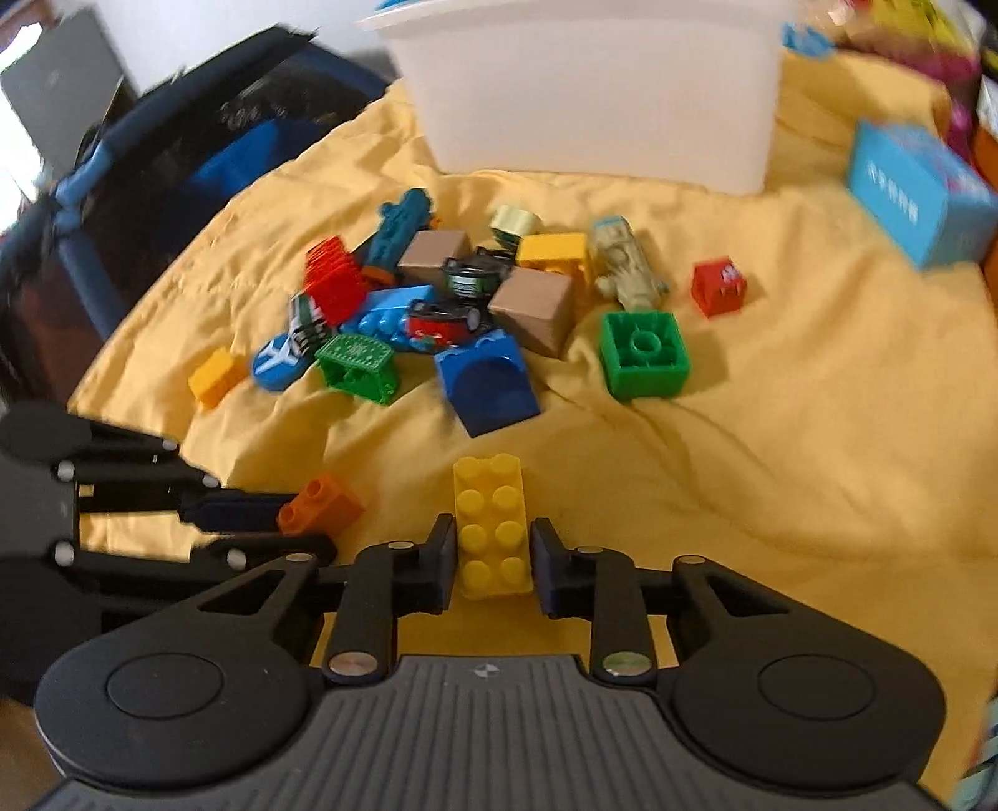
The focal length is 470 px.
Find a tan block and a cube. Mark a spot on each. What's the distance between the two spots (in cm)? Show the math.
Tan block: pixel (531, 305), depth ≈ 19.3 cm
Cube: pixel (718, 288), depth ≈ 19.1 cm
Difference in the image plane ≈ 8.9 cm
Depth difference = 19.3 - 19.1 = 0.2 cm
Straight-line distance = √(difference in the image plane² + depth difference²) = √(8.9² + 0.2²) = 8.9 cm
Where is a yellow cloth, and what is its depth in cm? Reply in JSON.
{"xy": [826, 448], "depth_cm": 15.2}
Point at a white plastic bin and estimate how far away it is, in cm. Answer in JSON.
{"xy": [642, 88], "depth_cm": 20.7}
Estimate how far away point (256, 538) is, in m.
0.150
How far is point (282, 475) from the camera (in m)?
0.198
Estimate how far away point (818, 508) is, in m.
0.142
